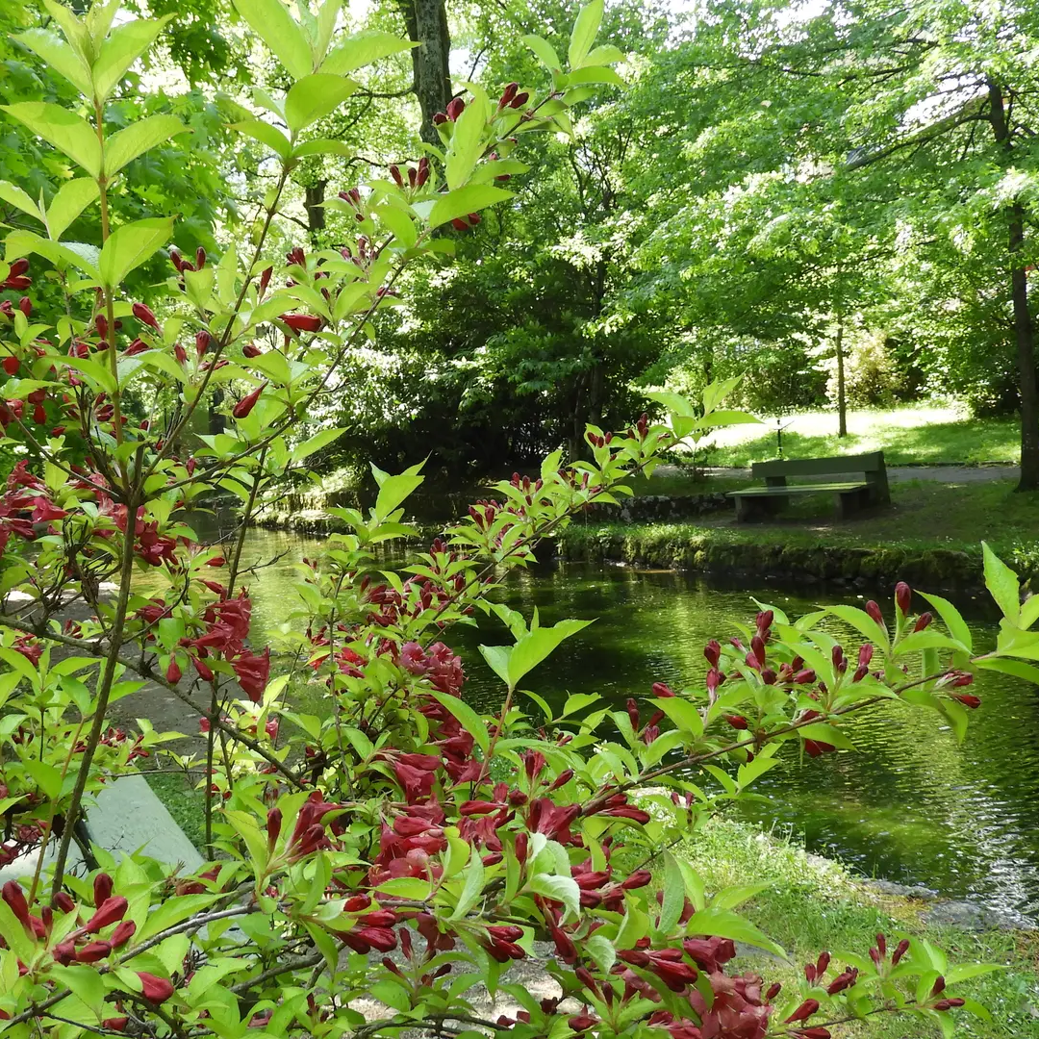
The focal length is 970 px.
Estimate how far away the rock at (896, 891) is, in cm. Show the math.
Edges: (863, 882), (938, 895)
Physical size ≈ 34.5 cm
Apparent size = sqrt((938 - 863)^2 + (895 - 882)^2) = 76 px
Distance from the camera = focal length * physical size / apparent size = 970 * 34.5 / 76 = 440.3 cm
